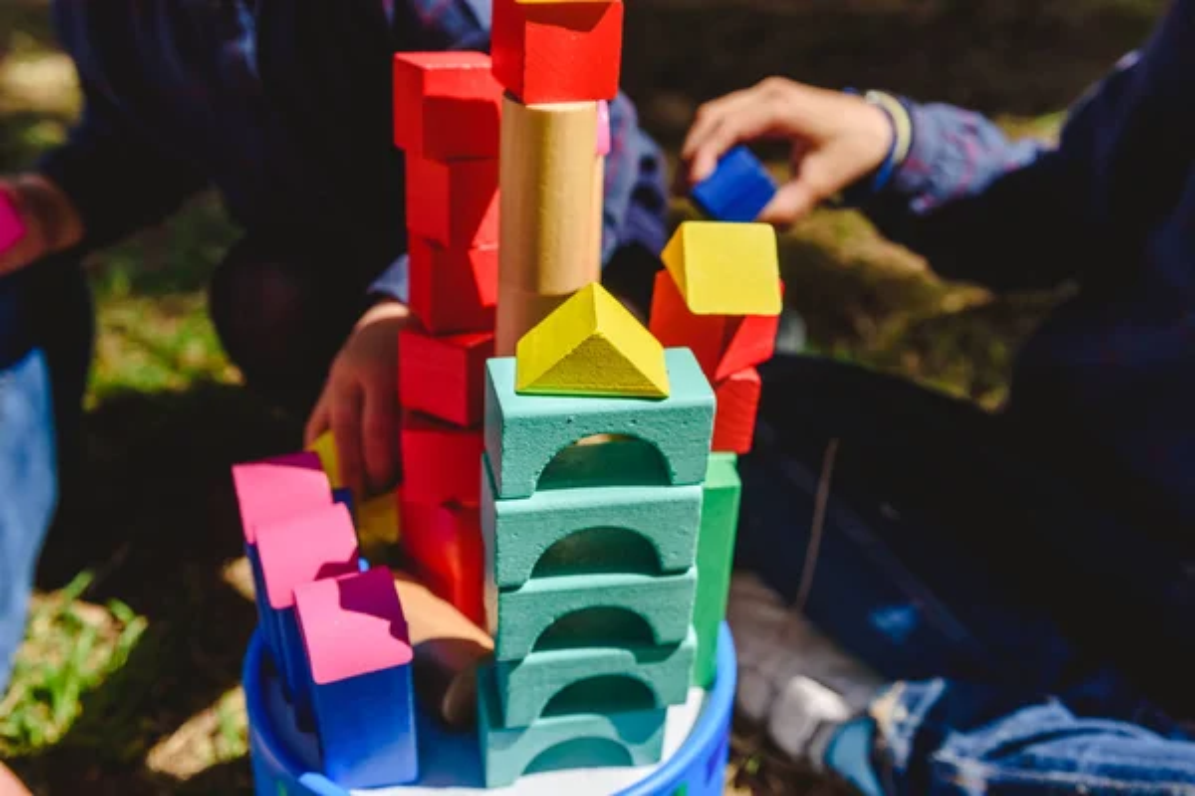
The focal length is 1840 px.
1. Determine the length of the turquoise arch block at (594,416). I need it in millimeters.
60 mm.
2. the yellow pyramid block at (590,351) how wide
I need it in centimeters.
3.8 cm.
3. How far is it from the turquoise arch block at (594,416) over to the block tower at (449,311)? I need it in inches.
3.4 in.
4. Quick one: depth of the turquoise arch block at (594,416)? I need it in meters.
0.483 m.
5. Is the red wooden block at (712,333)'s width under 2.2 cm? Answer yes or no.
No.
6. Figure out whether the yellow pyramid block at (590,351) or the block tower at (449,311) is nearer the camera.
The yellow pyramid block.
